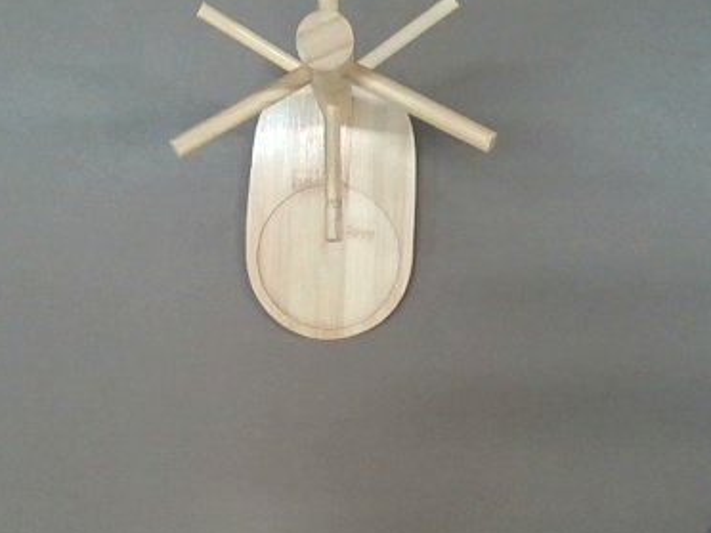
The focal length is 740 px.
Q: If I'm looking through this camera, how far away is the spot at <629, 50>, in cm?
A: It's 61.5cm away.
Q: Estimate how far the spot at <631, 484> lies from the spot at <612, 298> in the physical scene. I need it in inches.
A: That's roughly 6.7in.
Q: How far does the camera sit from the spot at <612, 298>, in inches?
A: The camera is 25.0in from the spot at <612, 298>.
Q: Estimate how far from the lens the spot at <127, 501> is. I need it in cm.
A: It's roughly 64.9cm from the lens.
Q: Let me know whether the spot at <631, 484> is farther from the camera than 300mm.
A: yes
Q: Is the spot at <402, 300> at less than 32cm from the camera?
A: no
